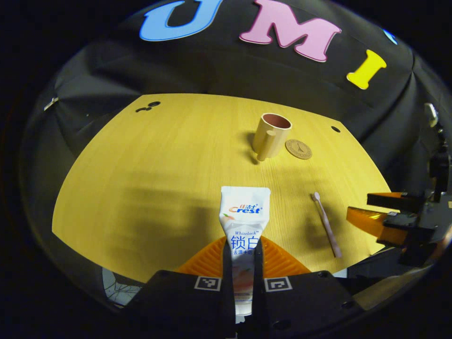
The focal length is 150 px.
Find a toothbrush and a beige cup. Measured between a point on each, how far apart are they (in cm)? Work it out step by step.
Toothbrush: at (315, 196), depth ≈ 32.5 cm
Beige cup: at (274, 128), depth ≈ 32.0 cm
Gap in the image plane ≈ 20.1 cm
Depth gap = 32.5 - 32.0 = 0.5 cm
Total distance = √(gap in the image plane² + depth gap²) = √(20.1² + 0.5²) = 20.1 cm
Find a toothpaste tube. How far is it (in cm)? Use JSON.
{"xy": [244, 200], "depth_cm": 12.8}
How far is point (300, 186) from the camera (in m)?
0.349
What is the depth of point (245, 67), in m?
0.451
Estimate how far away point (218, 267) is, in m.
0.084
